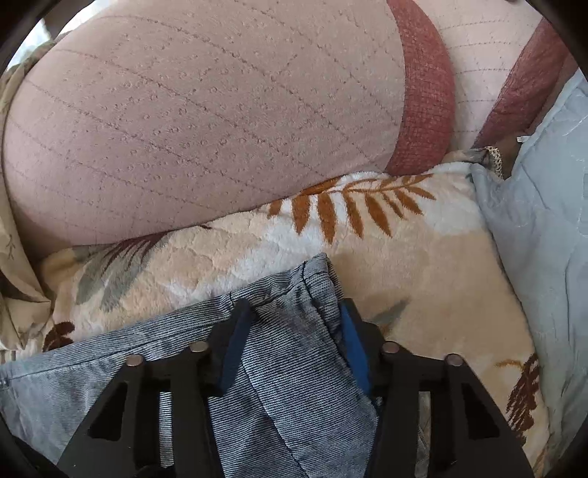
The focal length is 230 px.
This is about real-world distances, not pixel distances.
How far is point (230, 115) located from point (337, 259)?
0.354 ft

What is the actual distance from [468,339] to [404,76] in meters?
0.19

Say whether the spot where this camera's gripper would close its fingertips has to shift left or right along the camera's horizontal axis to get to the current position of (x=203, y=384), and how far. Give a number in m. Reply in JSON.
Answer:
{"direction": "left", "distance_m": 0.028}

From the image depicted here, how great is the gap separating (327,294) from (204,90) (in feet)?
0.44

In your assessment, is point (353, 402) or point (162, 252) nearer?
point (353, 402)

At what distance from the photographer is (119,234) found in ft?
0.45

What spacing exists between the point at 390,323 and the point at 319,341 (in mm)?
42

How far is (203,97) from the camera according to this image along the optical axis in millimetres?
104

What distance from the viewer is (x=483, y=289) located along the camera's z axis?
115 mm

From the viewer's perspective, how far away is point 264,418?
79mm

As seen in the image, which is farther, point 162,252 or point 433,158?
point 433,158

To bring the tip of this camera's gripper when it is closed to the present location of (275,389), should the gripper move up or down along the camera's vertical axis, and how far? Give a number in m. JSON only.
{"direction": "down", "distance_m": 0.028}

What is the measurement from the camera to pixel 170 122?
0.11 m

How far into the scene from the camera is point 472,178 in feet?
0.52

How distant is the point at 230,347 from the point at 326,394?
0.05 meters

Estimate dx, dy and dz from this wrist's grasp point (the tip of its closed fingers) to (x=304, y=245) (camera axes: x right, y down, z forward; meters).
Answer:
(0.006, -0.036, 0.007)

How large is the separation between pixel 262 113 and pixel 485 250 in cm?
19.1

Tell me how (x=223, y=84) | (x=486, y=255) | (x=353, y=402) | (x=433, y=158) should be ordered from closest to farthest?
1. (x=353, y=402)
2. (x=223, y=84)
3. (x=486, y=255)
4. (x=433, y=158)

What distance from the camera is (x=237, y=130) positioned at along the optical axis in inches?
4.86

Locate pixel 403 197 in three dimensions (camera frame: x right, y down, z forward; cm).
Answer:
(8.2, -3.5, 15.0)

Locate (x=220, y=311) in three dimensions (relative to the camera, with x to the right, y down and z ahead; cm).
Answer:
(-3.7, 3.4, 10.8)

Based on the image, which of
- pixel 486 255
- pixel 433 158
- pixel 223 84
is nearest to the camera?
pixel 223 84

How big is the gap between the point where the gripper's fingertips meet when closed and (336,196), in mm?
80

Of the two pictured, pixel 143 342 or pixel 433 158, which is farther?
pixel 433 158

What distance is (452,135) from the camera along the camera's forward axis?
0.17 meters

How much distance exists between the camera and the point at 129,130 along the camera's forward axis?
9.9 cm

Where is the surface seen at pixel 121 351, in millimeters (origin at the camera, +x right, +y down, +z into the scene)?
(-98, 61, 91)
